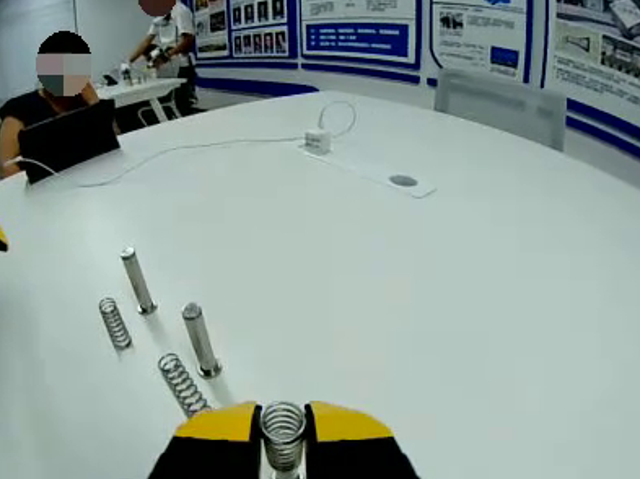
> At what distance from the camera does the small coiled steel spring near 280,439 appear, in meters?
Measured from the camera, the small coiled steel spring near 280,439 is 0.10 meters away.
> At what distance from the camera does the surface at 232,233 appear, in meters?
The surface at 232,233 lies at roughly 0.36 meters from the camera.
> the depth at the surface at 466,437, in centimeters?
The depth of the surface at 466,437 is 17 centimeters.
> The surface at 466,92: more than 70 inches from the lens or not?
Nope
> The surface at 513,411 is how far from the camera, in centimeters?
The surface at 513,411 lies at roughly 18 centimeters from the camera.
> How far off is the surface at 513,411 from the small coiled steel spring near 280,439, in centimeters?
The small coiled steel spring near 280,439 and the surface at 513,411 sit about 17 centimeters from each other.
